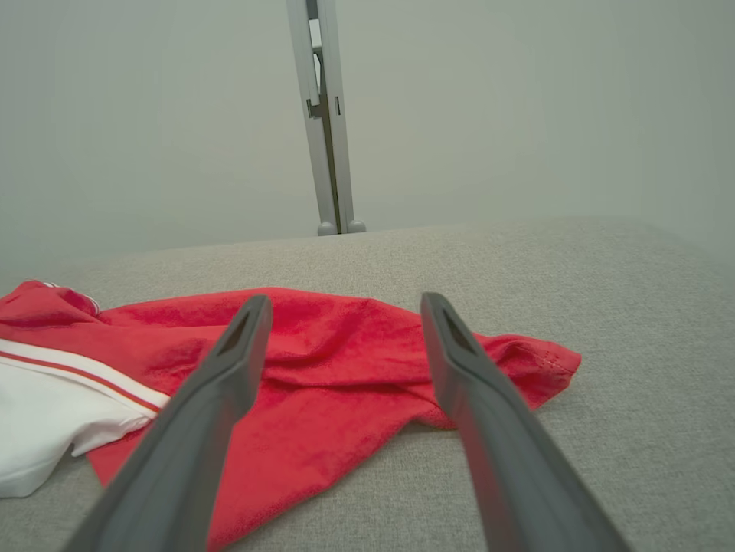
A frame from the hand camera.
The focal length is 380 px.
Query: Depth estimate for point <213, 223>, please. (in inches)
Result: 34.0
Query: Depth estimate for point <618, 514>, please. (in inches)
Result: 7.4
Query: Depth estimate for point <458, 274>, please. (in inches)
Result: 14.8
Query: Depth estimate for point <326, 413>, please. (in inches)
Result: 9.0
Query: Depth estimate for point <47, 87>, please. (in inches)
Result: 27.9
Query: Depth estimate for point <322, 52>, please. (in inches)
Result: 27.7
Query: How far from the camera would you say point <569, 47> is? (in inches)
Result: 27.6
